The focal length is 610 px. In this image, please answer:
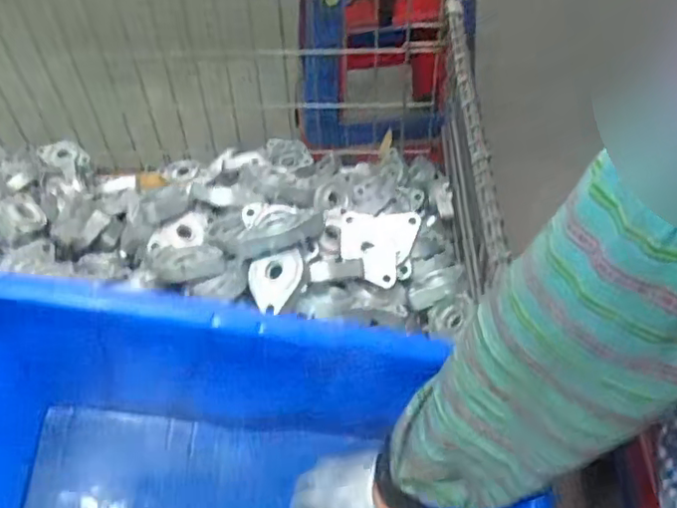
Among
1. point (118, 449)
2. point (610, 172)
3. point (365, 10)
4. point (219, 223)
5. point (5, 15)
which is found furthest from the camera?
point (365, 10)

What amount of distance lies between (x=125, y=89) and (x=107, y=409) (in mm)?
616

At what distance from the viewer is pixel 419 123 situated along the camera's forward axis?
3.632 feet

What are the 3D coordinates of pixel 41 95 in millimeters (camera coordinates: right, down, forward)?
(-507, -271, 1035)

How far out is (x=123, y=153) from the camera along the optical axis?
1.152 meters

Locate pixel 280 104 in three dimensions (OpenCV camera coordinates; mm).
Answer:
(-104, -266, 1084)

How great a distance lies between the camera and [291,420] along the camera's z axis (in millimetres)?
658

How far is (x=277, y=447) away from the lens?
65.5cm

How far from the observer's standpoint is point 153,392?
24.10 inches

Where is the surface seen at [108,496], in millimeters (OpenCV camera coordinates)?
(-228, 240, 598)

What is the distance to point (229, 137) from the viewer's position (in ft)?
3.826

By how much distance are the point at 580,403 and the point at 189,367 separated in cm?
41.5

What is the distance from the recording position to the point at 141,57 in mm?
968

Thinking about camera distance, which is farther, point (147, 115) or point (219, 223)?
point (147, 115)

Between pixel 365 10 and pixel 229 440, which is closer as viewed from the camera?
pixel 229 440

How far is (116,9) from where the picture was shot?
0.916 m

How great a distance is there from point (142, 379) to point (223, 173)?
36.7 centimetres

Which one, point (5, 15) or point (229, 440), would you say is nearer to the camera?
point (229, 440)

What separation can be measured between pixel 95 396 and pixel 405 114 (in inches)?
28.48

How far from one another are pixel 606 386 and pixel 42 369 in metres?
0.492

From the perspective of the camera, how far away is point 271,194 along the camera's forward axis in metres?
0.800

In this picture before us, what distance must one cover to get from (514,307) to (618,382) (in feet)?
0.207

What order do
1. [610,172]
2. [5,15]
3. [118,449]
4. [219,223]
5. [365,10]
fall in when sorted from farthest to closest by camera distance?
[365,10] → [5,15] → [219,223] → [118,449] → [610,172]
